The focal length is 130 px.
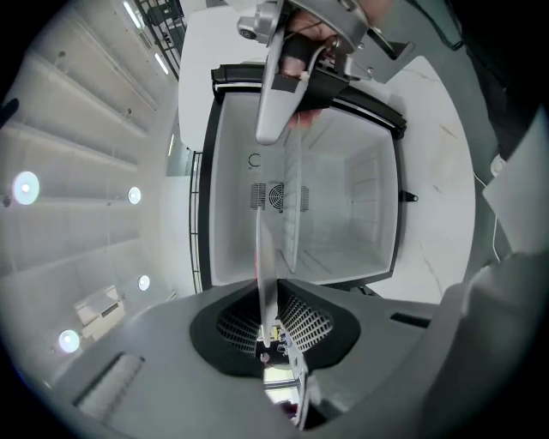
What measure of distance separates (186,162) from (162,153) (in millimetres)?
1032

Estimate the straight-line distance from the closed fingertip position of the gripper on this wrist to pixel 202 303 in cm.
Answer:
7.0

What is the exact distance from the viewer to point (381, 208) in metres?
0.30

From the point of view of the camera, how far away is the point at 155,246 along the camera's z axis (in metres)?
3.54

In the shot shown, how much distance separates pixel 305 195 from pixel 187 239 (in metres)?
4.56

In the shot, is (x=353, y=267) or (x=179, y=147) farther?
(x=179, y=147)

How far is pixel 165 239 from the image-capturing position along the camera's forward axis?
11.850ft

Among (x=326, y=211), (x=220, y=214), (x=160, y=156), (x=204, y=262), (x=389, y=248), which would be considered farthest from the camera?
(x=160, y=156)

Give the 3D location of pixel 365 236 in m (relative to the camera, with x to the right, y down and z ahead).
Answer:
(0.286, 0.056, 0.358)

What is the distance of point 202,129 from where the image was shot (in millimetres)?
2705

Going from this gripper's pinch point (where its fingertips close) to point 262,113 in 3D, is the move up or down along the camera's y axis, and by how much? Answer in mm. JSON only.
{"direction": "up", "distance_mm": 146}

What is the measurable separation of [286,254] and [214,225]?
187 millimetres

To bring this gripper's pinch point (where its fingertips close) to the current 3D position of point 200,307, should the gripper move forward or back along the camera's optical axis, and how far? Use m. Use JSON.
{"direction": "back", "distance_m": 0.052}

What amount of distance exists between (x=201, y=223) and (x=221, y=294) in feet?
0.52

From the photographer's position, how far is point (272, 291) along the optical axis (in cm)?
10.4

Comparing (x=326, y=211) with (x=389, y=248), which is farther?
(x=326, y=211)

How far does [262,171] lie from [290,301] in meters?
0.38

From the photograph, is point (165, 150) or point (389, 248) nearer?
point (389, 248)

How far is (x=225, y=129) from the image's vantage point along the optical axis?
0.21 meters

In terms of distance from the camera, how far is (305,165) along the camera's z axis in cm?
42.1

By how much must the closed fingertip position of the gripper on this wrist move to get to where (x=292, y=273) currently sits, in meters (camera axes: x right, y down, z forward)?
(0.030, 0.062, 0.151)

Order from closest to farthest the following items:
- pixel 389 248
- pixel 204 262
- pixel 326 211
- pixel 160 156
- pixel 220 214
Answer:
pixel 204 262 → pixel 220 214 → pixel 389 248 → pixel 326 211 → pixel 160 156

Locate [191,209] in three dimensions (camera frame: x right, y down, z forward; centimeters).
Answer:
(-270.2, -29.1, 378.8)

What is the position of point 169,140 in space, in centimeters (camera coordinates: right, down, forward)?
(-383.5, -285.9, 350.6)

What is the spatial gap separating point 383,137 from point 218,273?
52.3cm

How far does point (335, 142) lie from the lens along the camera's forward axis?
1.132ft

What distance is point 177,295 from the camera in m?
3.75
